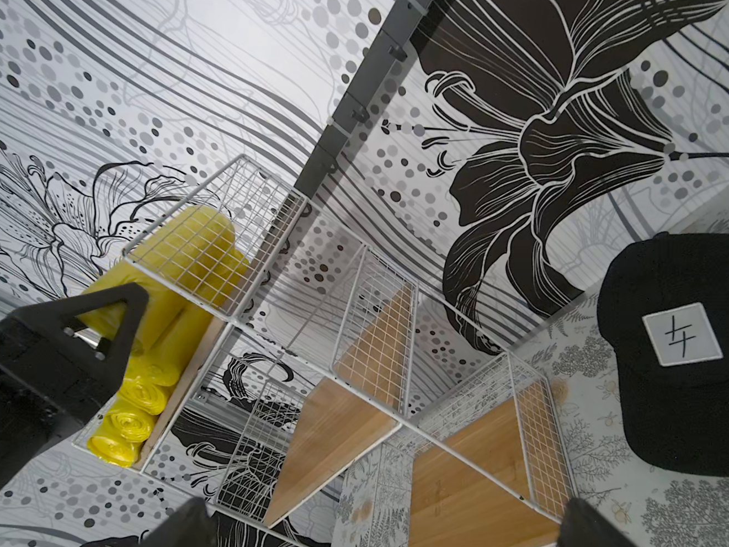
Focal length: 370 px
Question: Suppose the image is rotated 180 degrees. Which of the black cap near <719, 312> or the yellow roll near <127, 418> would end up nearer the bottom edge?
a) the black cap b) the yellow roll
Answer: a

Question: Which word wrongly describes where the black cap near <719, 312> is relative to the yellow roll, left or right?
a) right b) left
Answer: b

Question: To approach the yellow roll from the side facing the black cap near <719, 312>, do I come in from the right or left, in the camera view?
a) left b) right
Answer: b

